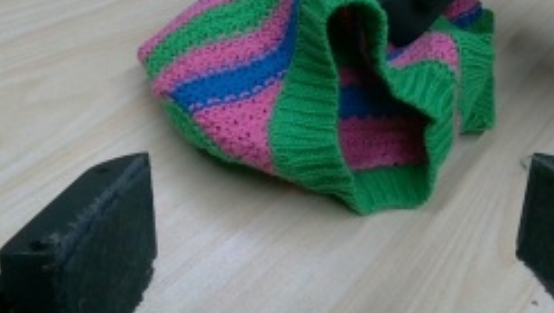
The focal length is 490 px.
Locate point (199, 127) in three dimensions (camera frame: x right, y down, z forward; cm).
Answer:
(-2.7, -1.0, 17.0)

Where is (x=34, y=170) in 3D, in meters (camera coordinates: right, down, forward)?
(-0.087, 0.005, 0.177)

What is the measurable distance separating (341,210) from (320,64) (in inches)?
2.20

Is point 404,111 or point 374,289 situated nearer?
point 374,289

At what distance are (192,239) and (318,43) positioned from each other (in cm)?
7.8

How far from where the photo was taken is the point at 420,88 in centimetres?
16.4

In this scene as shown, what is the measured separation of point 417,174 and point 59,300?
0.151 meters

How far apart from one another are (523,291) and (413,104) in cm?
7.8

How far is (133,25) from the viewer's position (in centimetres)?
24.2

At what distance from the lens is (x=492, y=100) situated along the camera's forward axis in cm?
21.9

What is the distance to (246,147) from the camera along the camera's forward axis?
0.163 meters

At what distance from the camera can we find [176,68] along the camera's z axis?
18.2 centimetres

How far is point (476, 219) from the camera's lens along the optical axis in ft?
0.621

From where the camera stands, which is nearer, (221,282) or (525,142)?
(221,282)

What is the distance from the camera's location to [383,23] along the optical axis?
0.159m

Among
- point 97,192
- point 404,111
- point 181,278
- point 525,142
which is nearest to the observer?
point 97,192

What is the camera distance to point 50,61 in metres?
0.216

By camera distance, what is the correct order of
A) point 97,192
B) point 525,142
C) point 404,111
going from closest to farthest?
point 97,192, point 404,111, point 525,142

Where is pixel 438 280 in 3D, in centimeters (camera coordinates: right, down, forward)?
(5.6, 4.3, 16.8)

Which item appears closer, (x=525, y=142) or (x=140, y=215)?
(x=140, y=215)

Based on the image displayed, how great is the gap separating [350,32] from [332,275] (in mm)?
90

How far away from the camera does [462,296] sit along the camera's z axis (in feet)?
0.544

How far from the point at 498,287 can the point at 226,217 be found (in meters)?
0.100
